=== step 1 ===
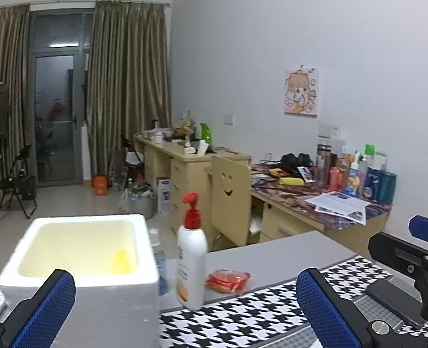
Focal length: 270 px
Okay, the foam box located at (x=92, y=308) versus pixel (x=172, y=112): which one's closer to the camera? foam box located at (x=92, y=308)
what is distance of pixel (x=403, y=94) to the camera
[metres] 1.01
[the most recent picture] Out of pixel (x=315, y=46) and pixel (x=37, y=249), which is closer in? pixel (x=37, y=249)
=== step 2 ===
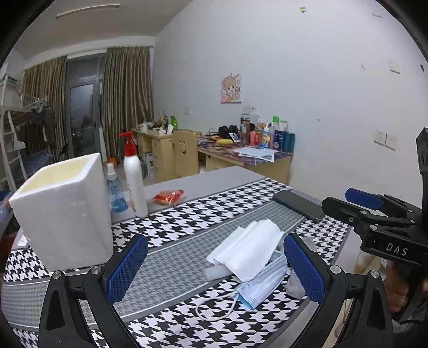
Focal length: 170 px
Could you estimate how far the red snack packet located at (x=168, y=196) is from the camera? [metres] 0.42
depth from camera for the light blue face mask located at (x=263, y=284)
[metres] 0.20
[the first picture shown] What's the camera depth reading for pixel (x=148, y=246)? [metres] 0.31
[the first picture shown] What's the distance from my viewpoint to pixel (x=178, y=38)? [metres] 3.39
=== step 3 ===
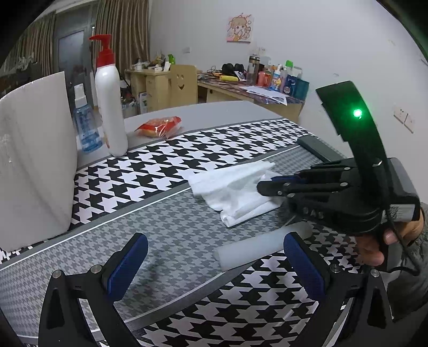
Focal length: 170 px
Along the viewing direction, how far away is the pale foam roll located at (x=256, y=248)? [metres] 0.14
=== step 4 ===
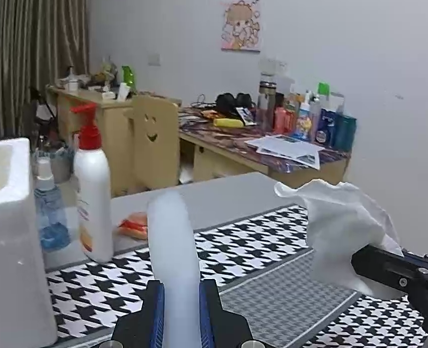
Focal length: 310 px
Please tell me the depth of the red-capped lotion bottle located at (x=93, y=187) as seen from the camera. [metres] 0.33
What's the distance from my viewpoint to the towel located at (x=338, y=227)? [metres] 0.16
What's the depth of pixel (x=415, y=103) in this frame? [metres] 0.98
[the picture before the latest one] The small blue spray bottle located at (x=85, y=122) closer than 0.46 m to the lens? yes
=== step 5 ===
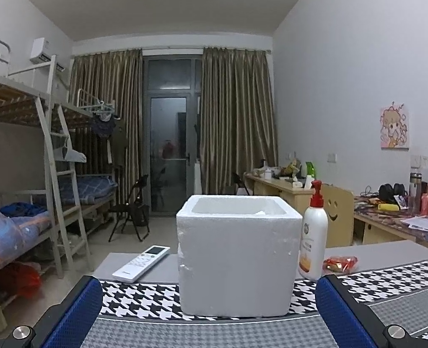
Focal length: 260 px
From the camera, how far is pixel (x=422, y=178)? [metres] 1.14
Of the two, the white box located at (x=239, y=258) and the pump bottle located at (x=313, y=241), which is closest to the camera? white box
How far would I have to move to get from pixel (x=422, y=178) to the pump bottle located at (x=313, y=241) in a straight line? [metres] 1.23
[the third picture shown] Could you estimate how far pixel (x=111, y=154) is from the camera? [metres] 0.22
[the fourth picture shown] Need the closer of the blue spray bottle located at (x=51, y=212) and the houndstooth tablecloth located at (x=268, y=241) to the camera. blue spray bottle
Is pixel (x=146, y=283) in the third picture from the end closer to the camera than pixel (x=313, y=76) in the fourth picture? yes
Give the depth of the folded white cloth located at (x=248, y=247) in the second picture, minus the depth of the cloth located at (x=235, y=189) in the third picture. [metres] 0.06
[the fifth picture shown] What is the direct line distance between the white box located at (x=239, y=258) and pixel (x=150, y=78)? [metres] 4.14
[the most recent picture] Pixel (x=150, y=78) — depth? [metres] 3.96
